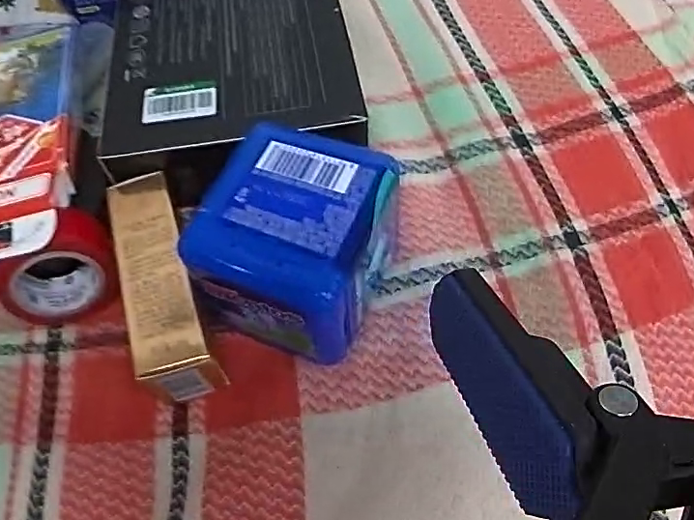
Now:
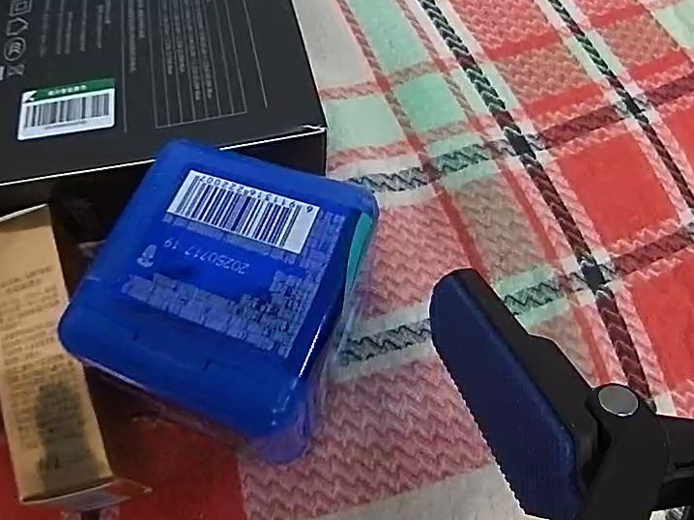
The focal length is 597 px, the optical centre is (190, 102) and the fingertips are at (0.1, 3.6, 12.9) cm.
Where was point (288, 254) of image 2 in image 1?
[336, 194]
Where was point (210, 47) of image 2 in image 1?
[285, 60]
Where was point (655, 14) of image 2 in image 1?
[645, 38]
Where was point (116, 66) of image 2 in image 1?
[216, 71]
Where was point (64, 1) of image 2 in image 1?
[174, 23]
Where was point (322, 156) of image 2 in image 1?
[365, 138]
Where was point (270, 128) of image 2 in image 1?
[327, 116]
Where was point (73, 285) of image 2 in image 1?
[183, 222]
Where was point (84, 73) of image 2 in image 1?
[192, 76]
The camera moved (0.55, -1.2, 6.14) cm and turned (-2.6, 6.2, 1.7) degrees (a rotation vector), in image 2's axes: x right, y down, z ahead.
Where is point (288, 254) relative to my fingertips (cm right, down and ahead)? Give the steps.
Match in image 1: (336, 194)
Lens distortion: small
Corrected for the turn = (336, 194) rotated by (2.6, -6.2, -1.7) degrees = (271, 162)
Disparity in y = 162 - 254 = -92 px
Pixels from centre = 162 - 102 = 60 px
Depth = (focal length * move down - pixels from centre * move ahead) / disparity = (597 * (-1.2) - 60 * 6.14) / (-92) = (-716.4 - 368.4) / (-92) = -1084.8 / (-92) = 11.8 cm
Right of the camera = (x - centre x) * depth / focal length = (288 - 190) * 11.8 / 597 = 1.9 cm
Down from the camera = (y - centre y) * depth / focal length = (254 - 102) * 11.8 / 597 = 3.0 cm
From the fingertips = (right, down, depth) - fingertips = (1.9, 3.0, 11.8) - (0.1, 3.6, 12.9) = (1.8, -0.6, -1.1) cm
Between the fingers? yes
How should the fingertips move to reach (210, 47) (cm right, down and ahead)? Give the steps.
Match in image 1: (285, 60)
Lens distortion: small
Corrected for the turn = (285, 60) rotated by (2.6, -6.2, -1.7) degrees = (218, 31)
Disparity in y = 31 - 47 = -16 px
Pixels from centre = 31 - 102 = -71 px
Depth = (focal length * move down - pixels from centre * move ahead) / disparity = (597 * (-1.2) - (-71) * 6.14) / (-16) = (-716.4 - (-435.94)) / (-16) = -280.46 / (-16) = 17.5 cm
Right of the camera = (x - centre x) * depth / focal length = (210 - 190) * 17.5 / 597 = 0.6 cm
Down from the camera = (y - centre y) * depth / focal length = (47 - 102) * 17.5 / 597 = -1.6 cm
From the fingertips = (right, down, depth) - fingertips = (0.6, -1.6, 17.5) - (0.1, 3.6, 12.9) = (0.5, -5.2, 4.6) cm
Between the fingers? no
